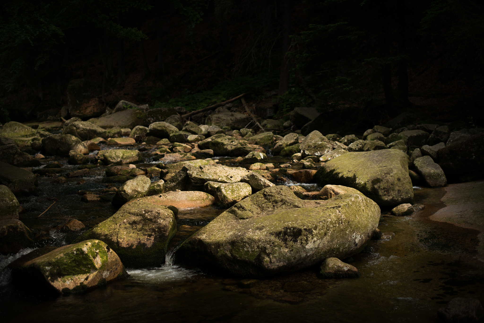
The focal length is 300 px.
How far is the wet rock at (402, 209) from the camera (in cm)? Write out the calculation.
Endpoints: (391, 211), (413, 208)
Physical size: about 36.8 cm
Apparent size = sqrt((413 - 391)^2 + (211 - 208)^2) = 22 px
Depth = focal length * physical size / apparent size = 300 * 36.8 / 22 = 501.8 cm
